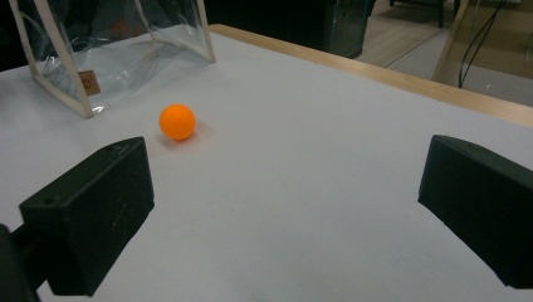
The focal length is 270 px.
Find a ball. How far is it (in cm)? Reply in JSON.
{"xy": [176, 121], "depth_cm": 29.9}
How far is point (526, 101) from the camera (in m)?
1.627
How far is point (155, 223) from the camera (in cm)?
23.3
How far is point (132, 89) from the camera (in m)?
0.421
